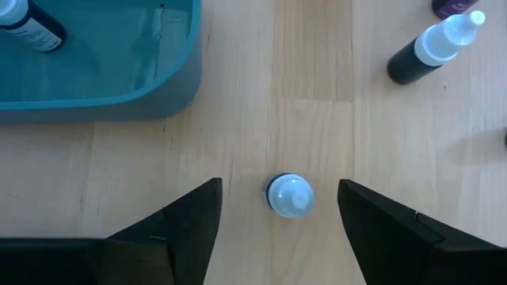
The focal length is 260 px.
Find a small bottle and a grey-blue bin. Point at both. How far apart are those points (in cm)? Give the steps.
Small bottle: at (432, 50), depth ≈ 11.5 cm
Grey-blue bin: at (120, 75), depth ≈ 13.8 cm
Gap across the image ≈ 15.3 cm
Depth gap = 13.8 - 11.5 = 2.3 cm
Straight-line distance = √(gap across the image² + depth gap²) = √(15.3² + 2.3²) = 15.5 cm
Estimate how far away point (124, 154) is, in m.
0.135
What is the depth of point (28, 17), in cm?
11.6
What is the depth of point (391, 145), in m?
0.142
